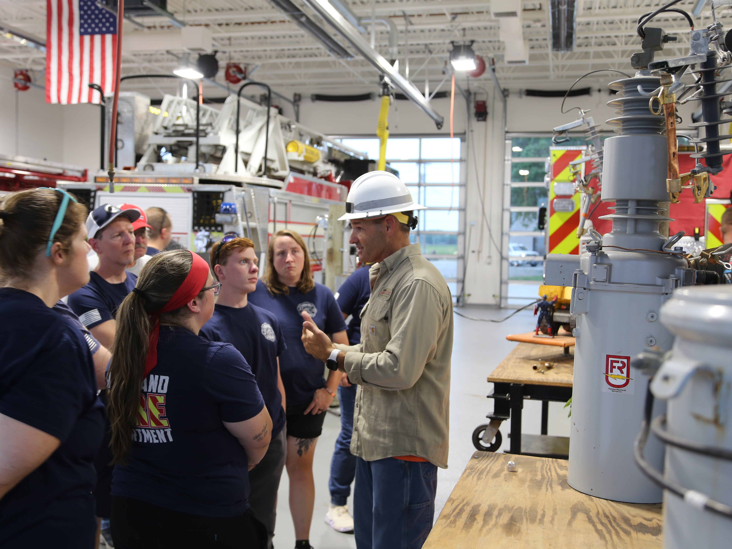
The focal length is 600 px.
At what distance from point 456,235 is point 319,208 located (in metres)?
8.93

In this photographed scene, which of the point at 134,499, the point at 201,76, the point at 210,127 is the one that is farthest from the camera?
the point at 201,76

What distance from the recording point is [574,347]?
10.6 feet

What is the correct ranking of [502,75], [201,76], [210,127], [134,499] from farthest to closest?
[502,75]
[201,76]
[210,127]
[134,499]

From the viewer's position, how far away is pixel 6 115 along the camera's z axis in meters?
15.5

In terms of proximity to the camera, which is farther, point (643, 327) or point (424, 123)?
point (424, 123)

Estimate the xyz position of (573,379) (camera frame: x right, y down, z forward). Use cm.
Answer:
(64, 32, 188)

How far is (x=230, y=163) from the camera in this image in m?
6.63

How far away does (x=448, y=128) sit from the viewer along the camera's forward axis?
1561 centimetres

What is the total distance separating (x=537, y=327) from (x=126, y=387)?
312 cm

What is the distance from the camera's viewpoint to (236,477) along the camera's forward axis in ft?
6.15

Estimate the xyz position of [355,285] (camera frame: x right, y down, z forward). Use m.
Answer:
(-0.07, 0.07, 4.03)

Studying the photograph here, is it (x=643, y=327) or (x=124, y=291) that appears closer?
(x=643, y=327)

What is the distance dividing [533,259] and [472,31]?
5746mm

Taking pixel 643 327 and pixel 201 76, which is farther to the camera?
pixel 201 76

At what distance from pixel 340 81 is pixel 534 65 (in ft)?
15.7

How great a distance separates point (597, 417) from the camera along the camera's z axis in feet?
5.22

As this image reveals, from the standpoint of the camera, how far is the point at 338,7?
7.38 metres

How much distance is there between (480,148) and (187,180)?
35.8 feet

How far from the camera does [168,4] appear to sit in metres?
11.1

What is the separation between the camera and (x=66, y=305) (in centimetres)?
201

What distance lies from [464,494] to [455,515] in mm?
150

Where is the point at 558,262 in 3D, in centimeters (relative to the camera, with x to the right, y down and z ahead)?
(53, -3, 169)
